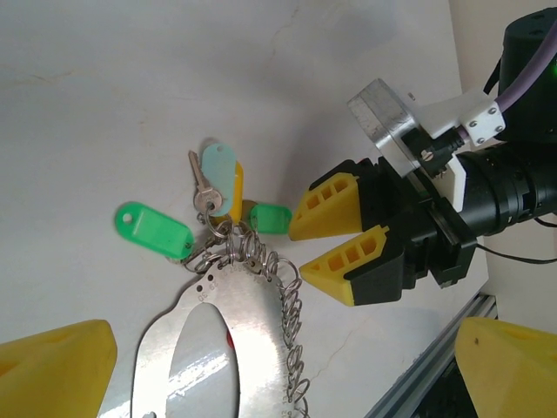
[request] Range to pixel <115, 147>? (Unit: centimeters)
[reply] 18.9 centimeters
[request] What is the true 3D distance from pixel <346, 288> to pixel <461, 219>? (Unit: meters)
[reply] 0.076 meters
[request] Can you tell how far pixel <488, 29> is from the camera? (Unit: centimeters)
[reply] 67.0 centimeters
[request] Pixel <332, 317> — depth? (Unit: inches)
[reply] 12.2 inches
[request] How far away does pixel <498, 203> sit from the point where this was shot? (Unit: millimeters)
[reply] 212 millimeters
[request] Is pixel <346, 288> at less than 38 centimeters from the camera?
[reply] yes
